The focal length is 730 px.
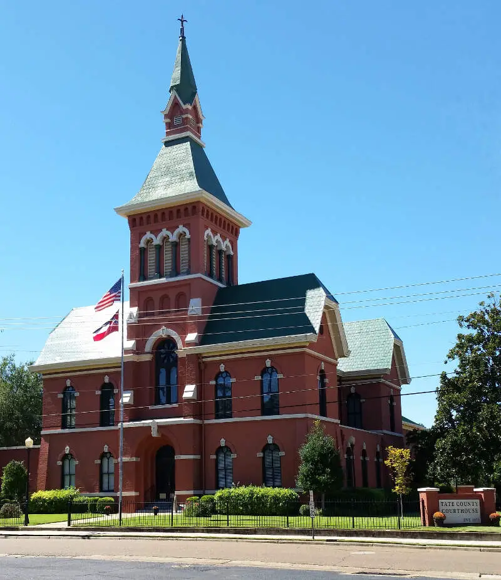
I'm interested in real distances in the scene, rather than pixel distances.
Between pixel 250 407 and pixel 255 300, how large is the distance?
22.0 ft

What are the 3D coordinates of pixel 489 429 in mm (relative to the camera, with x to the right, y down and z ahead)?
(12833, 7468, 39250)

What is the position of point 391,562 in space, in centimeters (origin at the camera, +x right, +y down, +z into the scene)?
(377, 730, 1959)

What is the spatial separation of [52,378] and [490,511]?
92.8 feet

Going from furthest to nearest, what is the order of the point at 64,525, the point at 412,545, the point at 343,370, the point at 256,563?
the point at 343,370
the point at 64,525
the point at 412,545
the point at 256,563

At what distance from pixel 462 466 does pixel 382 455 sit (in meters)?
9.26

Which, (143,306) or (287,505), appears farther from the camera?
(143,306)

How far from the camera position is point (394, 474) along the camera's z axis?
157 feet

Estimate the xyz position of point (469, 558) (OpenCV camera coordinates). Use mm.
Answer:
(6169, 7572, 20594)

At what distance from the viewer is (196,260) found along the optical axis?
43625 mm

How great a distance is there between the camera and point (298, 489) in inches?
1463

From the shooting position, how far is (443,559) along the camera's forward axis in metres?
20.4

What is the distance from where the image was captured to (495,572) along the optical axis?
17500 mm

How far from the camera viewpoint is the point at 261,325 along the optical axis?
136ft

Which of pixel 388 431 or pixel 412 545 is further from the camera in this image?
pixel 388 431

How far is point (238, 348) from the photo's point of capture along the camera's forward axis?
133 feet

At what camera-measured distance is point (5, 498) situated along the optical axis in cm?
4441

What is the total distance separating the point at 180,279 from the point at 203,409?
7.83 metres

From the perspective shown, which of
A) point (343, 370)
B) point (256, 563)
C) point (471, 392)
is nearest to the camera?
point (256, 563)

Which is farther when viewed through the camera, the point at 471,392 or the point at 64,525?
the point at 471,392

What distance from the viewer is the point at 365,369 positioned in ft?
162

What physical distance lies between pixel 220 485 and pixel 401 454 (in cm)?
1045

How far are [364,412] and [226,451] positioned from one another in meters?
12.8
